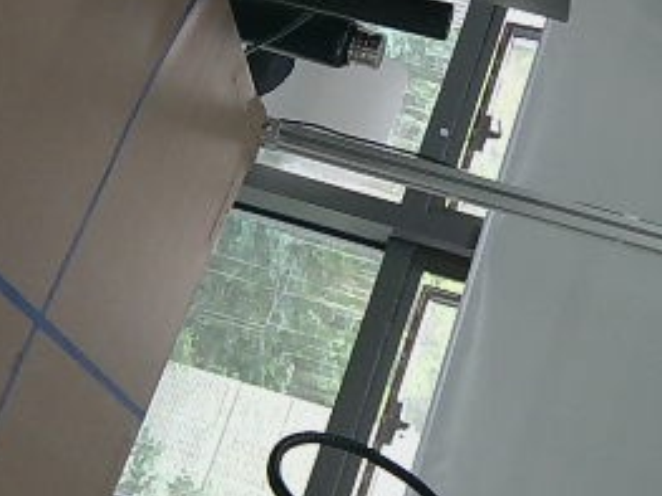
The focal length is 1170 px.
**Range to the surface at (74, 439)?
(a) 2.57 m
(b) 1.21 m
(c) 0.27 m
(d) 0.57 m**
b

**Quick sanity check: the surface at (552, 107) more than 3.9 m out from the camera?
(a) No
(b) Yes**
a

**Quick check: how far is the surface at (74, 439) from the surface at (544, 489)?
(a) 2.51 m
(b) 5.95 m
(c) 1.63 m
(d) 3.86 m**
c

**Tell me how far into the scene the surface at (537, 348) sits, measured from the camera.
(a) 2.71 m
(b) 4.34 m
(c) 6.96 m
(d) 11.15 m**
a

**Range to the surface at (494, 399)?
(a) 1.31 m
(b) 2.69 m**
b

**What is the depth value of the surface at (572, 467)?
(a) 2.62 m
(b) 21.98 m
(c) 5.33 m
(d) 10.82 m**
a

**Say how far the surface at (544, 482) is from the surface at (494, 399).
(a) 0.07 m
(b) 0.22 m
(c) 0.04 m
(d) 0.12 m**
b

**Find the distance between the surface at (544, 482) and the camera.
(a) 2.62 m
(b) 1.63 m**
a

